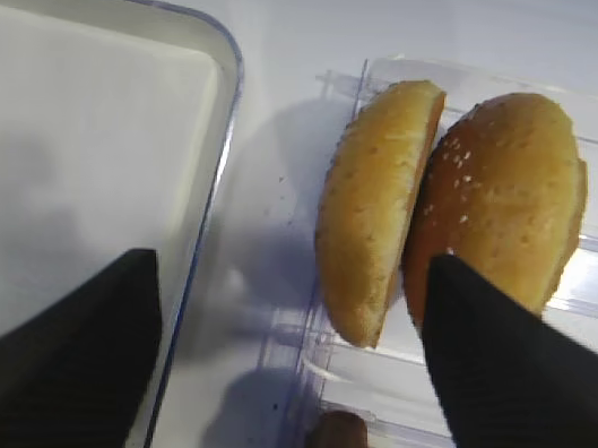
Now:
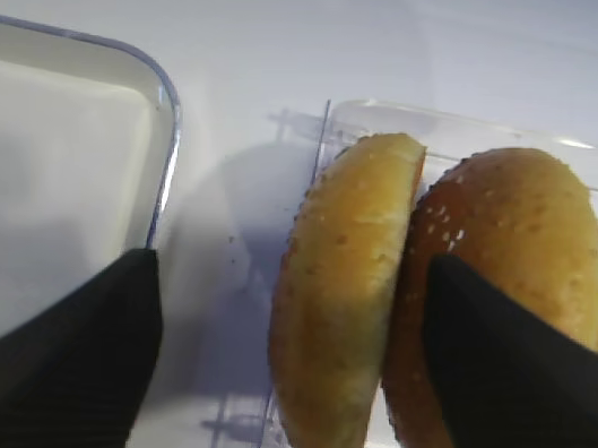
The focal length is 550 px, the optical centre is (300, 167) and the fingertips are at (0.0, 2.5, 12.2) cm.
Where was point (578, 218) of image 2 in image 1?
[559, 138]
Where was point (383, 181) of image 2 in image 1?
[407, 110]
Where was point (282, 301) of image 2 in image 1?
[325, 201]
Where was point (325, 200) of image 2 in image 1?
[360, 127]
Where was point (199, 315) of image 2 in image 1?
[254, 243]
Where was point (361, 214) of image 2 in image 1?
[388, 133]
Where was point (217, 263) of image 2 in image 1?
[269, 199]
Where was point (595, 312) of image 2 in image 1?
[566, 206]
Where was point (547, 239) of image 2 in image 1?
[533, 153]
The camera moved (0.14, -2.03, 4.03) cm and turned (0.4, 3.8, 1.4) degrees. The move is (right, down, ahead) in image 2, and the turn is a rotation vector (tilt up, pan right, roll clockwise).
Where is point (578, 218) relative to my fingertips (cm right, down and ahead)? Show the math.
Match in image 1: (559, 138)
Lens distortion: small
Corrected for the turn = (559, 138) rotated by (-0.4, -3.8, -1.4) degrees = (515, 137)
Shift in y = 137 - 218 = -81 px
Pixels from centre = 137 - 167 = -30 px
Depth = (focal length * move down - pixels from centre * move ahead) / shift = (550 * (-2.03) - (-30) * 4.03) / (-81) = (-1116.5 - (-120.9)) / (-81) = -995.6 / (-81) = 12.3 cm
Right of the camera = (x - centre x) * depth / focal length = (578 - 300) * 12.3 / 550 = 6.2 cm
Down from the camera = (y - centre y) * depth / focal length = (218 - 167) * 12.3 / 550 = 1.1 cm
From the fingertips = (right, down, depth) - fingertips = (6.2, 1.1, 12.3) - (0.0, 2.5, 12.2) = (6.2, -1.4, 0.1) cm
Between the fingers? no
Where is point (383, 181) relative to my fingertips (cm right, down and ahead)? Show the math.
Match in image 1: (407, 110)
Lens distortion: small
Corrected for the turn = (407, 110) rotated by (-0.4, -3.8, -1.4) degrees = (368, 112)
Shift in y = 112 - 181 = -69 px
Pixels from centre = 112 - 167 = -55 px
Depth = (focal length * move down - pixels from centre * move ahead) / shift = (550 * (-2.03) - (-55) * 4.03) / (-69) = (-1116.5 - (-221.65)) / (-69) = -894.85 / (-69) = 13.0 cm
Right of the camera = (x - centre x) * depth / focal length = (383 - 300) * 13.0 / 550 = 2.0 cm
Down from the camera = (y - centre y) * depth / focal length = (181 - 167) * 13.0 / 550 = 0.3 cm
From the fingertips = (right, down, depth) - fingertips = (2.0, 0.3, 13.0) - (0.0, 2.5, 12.2) = (2.0, -2.2, 0.8) cm
Between the fingers? maybe
